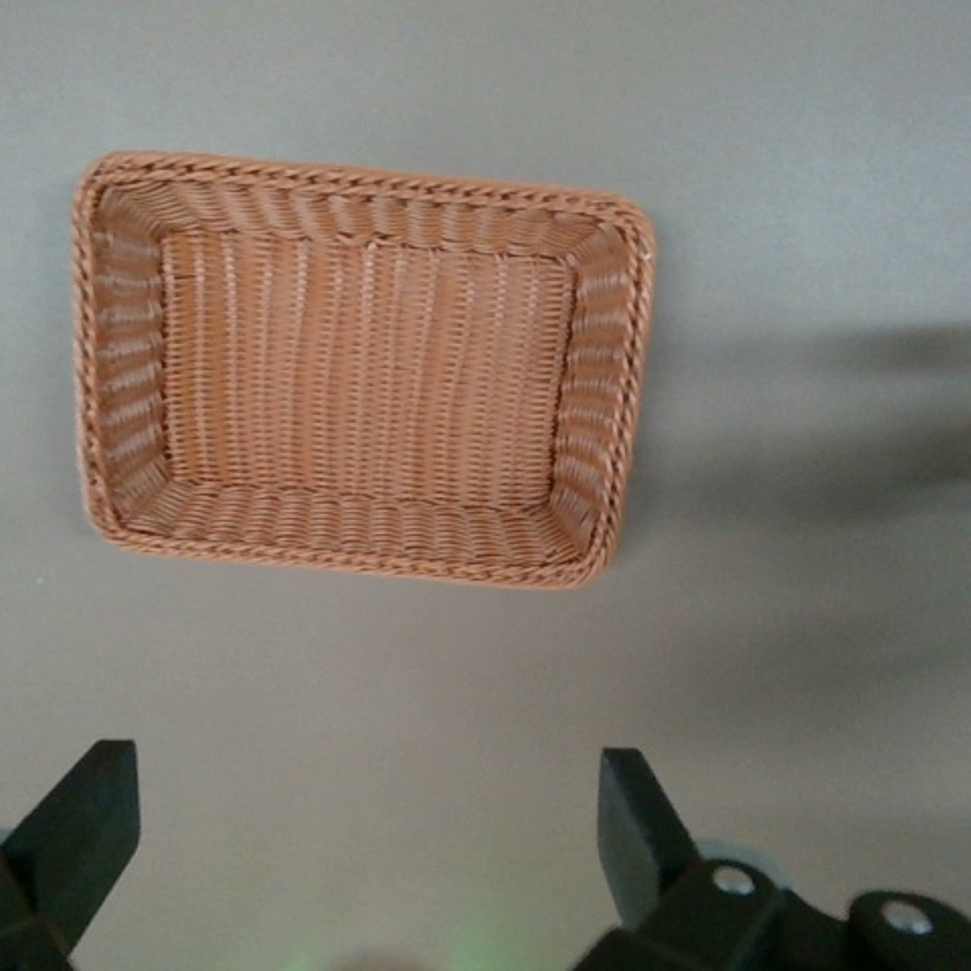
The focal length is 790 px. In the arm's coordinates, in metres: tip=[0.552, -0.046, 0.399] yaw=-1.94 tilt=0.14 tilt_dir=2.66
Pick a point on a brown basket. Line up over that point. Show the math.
Brown basket: at (352, 369)
Where the gripper would land: (412, 456)
Offset right in the image ≈ -0.039 m
Offset up in the image ≈ 0.062 m
Image right, in the arm's axes = (cos(yaw), sin(yaw)) = (cos(-1.94), sin(-1.94)) = (-0.361, -0.933)
Image up, in the arm's axes = (-sin(yaw), cos(yaw)) = (0.933, -0.361)
Move = offset right * image right + offset up * image up = -0.039 * (-0.361, -0.933) + 0.062 * (0.933, -0.361) = (0.072, 0.014) m
Goal = tip + move = (0.552, -0.046) + (0.072, 0.014) = (0.624, -0.032) m
Distance to move = sqrt(0.072^2 + 0.014^2) = 0.073 m
Lined up already (within 0.02 m)? 0.073 >= 0.02, so no
